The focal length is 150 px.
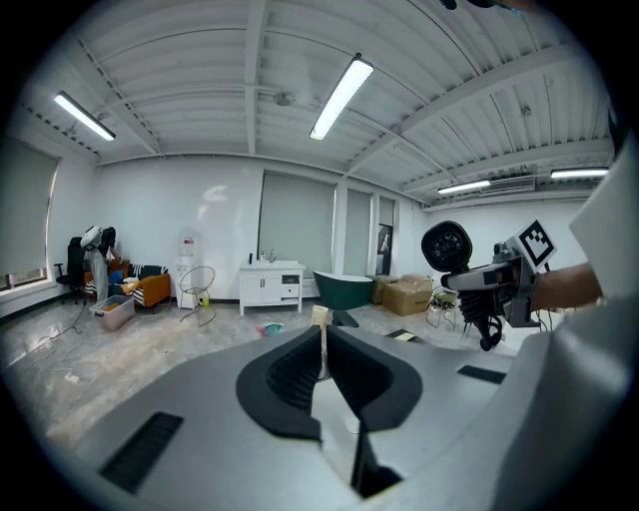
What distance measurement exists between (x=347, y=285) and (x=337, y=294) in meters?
0.226

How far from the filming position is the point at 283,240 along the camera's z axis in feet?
9.153

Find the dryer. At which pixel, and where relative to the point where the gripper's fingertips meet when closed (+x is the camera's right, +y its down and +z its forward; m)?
[445,245], offset (0.160, -0.066, 0.057)

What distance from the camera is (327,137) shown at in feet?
6.623

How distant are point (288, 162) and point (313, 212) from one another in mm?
1107

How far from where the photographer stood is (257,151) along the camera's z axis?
2.195 m

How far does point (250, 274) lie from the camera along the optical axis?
204.7 centimetres

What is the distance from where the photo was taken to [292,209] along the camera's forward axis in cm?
282.3

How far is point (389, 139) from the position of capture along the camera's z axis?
67.15 inches

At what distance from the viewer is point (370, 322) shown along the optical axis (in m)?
2.110

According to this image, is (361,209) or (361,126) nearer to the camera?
(361,126)

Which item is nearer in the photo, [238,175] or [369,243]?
[238,175]

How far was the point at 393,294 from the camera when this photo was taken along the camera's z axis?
2.544m

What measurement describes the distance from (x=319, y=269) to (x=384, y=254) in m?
1.836

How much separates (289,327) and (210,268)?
1.655 metres

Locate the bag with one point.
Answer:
(321, 339)

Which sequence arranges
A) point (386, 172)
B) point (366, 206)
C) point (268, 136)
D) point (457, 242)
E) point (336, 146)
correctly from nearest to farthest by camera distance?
point (457, 242)
point (268, 136)
point (336, 146)
point (386, 172)
point (366, 206)

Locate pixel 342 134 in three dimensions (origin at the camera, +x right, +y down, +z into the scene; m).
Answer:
(0.350, -1.837, 1.919)

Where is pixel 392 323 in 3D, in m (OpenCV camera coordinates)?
(1.123, 1.072, 2.069)
